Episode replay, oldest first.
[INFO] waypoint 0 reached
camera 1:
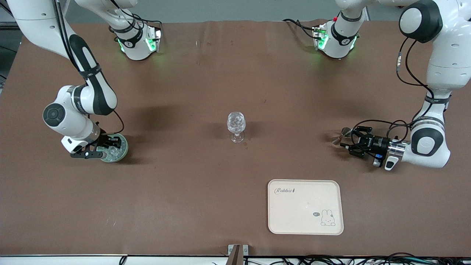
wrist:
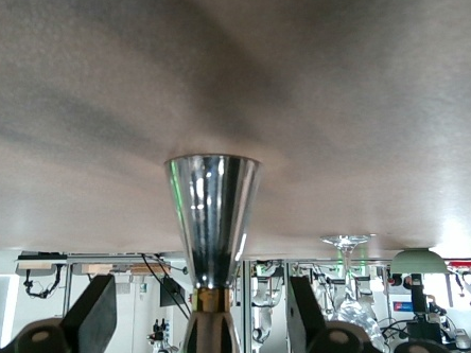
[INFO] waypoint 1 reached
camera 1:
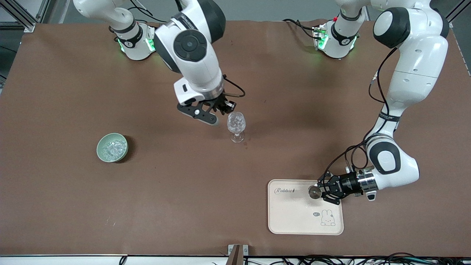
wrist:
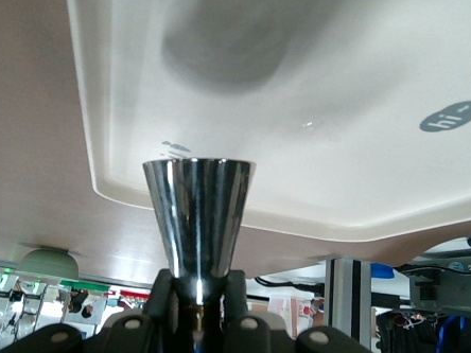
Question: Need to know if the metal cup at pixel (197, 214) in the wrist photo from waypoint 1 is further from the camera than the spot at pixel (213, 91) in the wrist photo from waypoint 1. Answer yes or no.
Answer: No.

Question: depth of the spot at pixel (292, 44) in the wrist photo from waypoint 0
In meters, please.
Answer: 0.076 m.

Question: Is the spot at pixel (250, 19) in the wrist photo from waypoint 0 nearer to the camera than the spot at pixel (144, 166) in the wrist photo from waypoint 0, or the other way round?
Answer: The spot at pixel (250, 19) in the wrist photo from waypoint 0.

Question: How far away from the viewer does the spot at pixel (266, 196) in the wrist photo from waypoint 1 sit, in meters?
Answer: 0.301 m.

